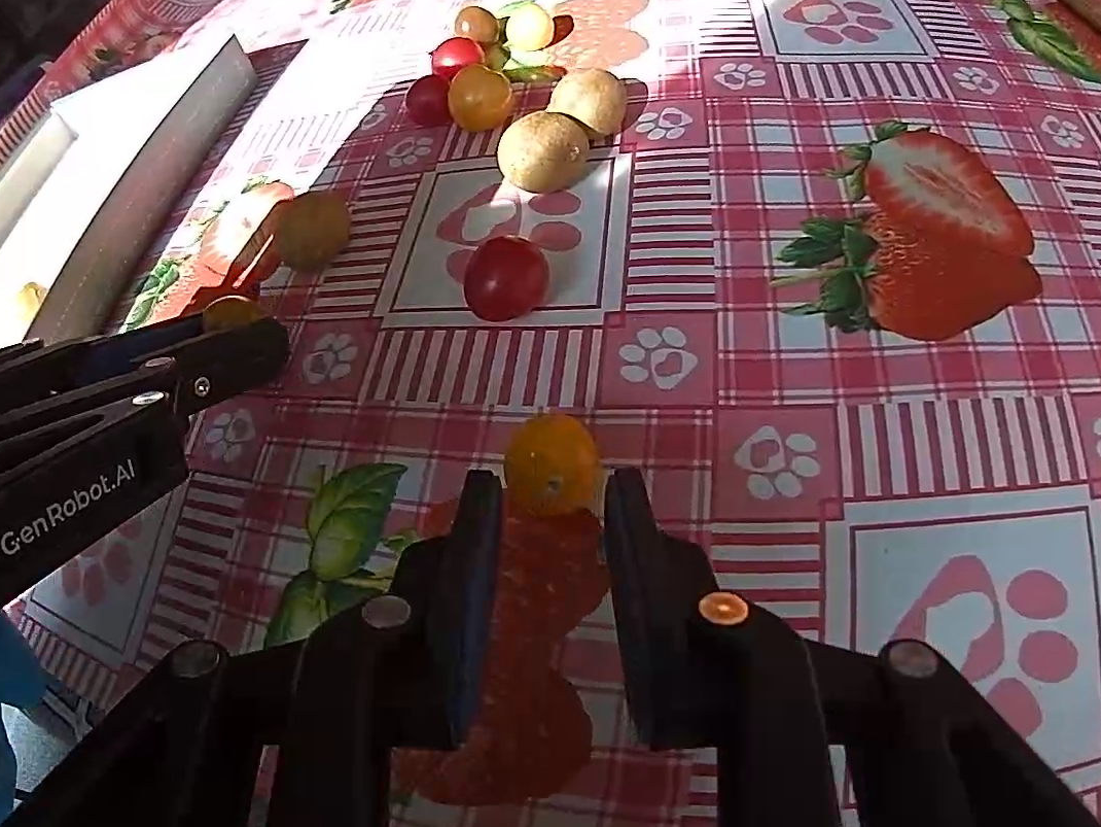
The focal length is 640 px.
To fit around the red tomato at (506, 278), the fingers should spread 24 mm.
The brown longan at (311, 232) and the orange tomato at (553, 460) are 116 mm apart.
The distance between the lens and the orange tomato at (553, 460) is 132 mm.
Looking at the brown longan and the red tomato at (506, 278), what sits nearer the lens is the red tomato.
